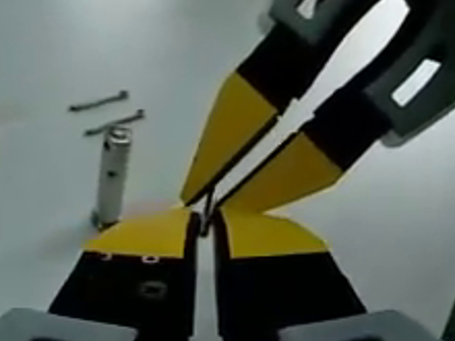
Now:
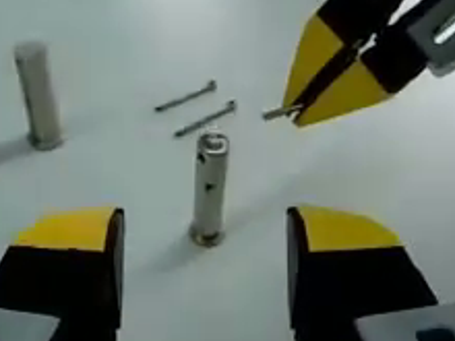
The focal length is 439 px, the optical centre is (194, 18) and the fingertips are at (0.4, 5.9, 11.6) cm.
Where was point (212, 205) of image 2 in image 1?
[113, 194]
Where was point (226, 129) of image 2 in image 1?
[131, 128]
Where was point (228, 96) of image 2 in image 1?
[138, 105]
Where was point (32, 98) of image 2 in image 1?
out of view
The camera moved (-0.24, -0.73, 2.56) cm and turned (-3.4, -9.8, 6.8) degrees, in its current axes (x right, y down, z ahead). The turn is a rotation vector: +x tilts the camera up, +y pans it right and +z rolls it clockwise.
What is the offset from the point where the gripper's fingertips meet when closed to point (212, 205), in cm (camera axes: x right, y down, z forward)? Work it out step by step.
Same point in image 1: (113, 194)
Lens distortion: significant, but it mostly cancels in the depth
Corrected for the turn = (113, 194) rotated by (3.4, 9.8, -6.8) degrees = (209, 166)
Shift in y = 166 - 205 = -39 px
Pixels from centre = 166 - 18 = 148 px
Depth = (focal length * move down - pixels from centre * move ahead) / shift = (439 * (-0.73) - 148 * 2.56) / (-39) = (-320.47 - 378.88) / (-39) = -699.35 / (-39) = 17.9 cm
Right of the camera: about 0.8 cm
Down from the camera: about 8.2 cm
From the fingertips = (right, down, depth) - fingertips = (0.8, 8.2, 17.9) - (0.4, 5.9, 11.6) = (0.4, 2.3, 6.3) cm
If I closed now, would that point be between the fingertips? no
